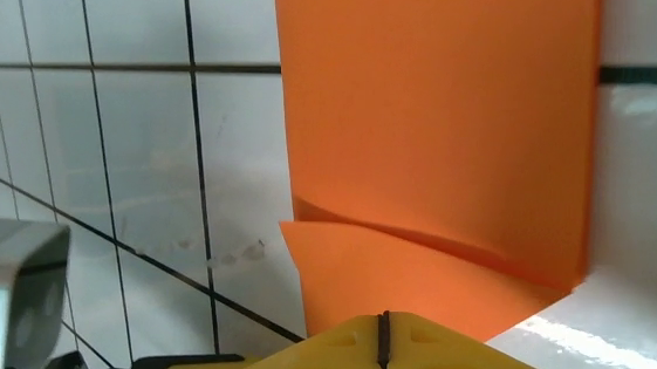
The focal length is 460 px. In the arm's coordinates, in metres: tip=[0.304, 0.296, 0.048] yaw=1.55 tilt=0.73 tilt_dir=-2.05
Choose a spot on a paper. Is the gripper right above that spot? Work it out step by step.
Paper: pixel (433, 95)
Where the gripper would land: (472, 281)
Gap right in the image ≈ -0.011 m
Gap up in the image ≈ 0.049 m
Image right, in the arm's axes = (cos(yaw), sin(yaw)) = (cos(1.55), sin(1.55)) = (0.021, 1.000)
Image up, in the arm's axes = (-sin(yaw), cos(yaw)) = (-1.000, 0.021)
Move = gap right * image right + gap up * image up = -0.011 * (0.021, 1.000) + 0.049 * (-1.000, 0.021) = (-0.049, -0.010) m
New position = tip + move = (0.304, 0.296) + (-0.049, -0.010) = (0.255, 0.286) m
Distance to move = sqrt((-0.049)^2 + (-0.010)^2) = 0.050 m
Lined up (within 0.02 m)? 0.050 >= 0.02, so no
